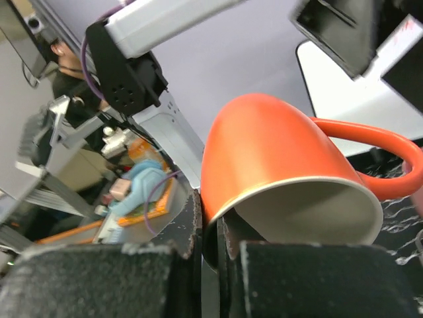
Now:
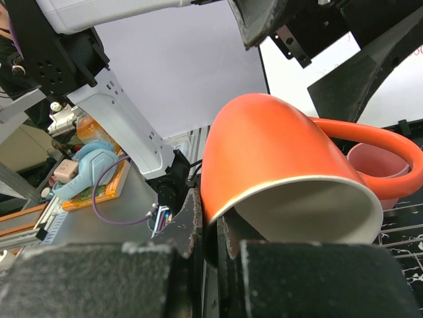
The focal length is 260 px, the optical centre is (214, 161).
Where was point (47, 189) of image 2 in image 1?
[100, 206]
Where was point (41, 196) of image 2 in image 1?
[96, 213]
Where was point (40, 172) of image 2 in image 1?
[95, 191]
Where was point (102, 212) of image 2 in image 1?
[153, 227]
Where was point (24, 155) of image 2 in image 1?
[82, 176]
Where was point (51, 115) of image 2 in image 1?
[104, 139]
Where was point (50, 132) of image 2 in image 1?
[105, 155]
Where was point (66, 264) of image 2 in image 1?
on the gripper
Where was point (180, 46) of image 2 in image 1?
[221, 67]
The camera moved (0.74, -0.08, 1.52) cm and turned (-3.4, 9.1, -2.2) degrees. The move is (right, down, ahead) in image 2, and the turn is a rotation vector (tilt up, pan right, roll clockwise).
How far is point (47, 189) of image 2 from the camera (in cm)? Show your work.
In image 1: (100, 206)
Lens distortion: small
Corrected for the turn = (100, 206) rotated by (3.4, -9.1, 2.2) degrees = (46, 188)
Parallax in x = 46 - 47 = -1 px, too small to triangulate
Estimated depth: about 220.7 cm
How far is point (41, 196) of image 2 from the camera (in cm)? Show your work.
In image 1: (96, 213)
Lens distortion: small
Corrected for the turn = (96, 213) rotated by (3.4, -9.1, 2.2) degrees = (42, 195)
Parallax in x = 42 - 41 = 1 px, too small to triangulate
Estimated depth: about 221.0 cm
